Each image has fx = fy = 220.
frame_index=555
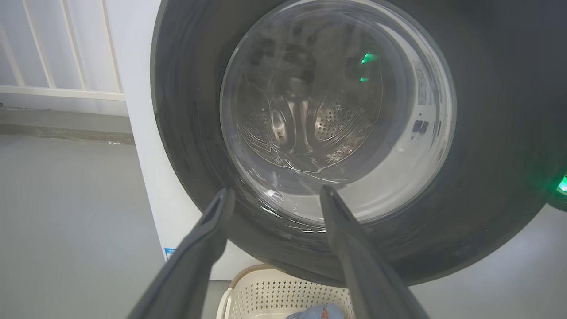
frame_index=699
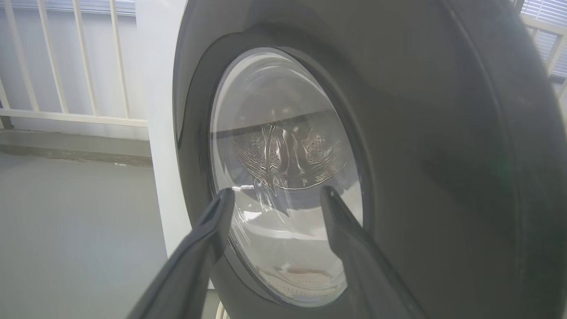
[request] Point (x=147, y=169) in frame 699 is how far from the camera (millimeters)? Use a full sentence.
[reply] The depth of point (x=147, y=169) in frame 699 is 1100 millimetres.
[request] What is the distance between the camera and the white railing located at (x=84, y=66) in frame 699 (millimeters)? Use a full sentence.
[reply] The white railing located at (x=84, y=66) in frame 699 has a depth from the camera of 994 millimetres.
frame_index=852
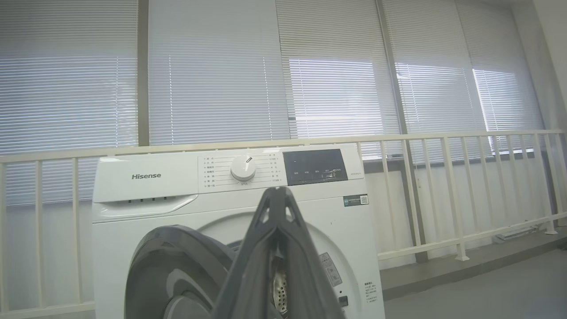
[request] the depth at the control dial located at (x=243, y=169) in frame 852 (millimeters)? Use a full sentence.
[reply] The control dial located at (x=243, y=169) in frame 852 sits 469 millimetres from the camera.
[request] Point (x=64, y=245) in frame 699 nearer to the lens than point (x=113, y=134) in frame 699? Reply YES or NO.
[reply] YES.
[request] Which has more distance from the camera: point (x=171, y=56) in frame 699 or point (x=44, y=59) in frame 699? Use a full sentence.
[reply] Looking at point (x=44, y=59) in frame 699 and point (x=171, y=56) in frame 699, the one further back is point (x=44, y=59) in frame 699.
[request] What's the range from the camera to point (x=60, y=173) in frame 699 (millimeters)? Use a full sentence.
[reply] The photo places point (x=60, y=173) in frame 699 at a depth of 990 millimetres.
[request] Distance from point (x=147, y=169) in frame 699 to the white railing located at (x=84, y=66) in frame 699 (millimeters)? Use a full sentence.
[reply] The straight-line distance between the white railing located at (x=84, y=66) in frame 699 and point (x=147, y=169) in frame 699 is 561 millimetres.
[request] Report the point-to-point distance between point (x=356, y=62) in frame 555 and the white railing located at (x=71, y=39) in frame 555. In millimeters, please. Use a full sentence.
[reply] Measured in 3D, the distance from point (x=356, y=62) in frame 555 to the white railing located at (x=71, y=39) in frame 555 is 1204 millimetres.
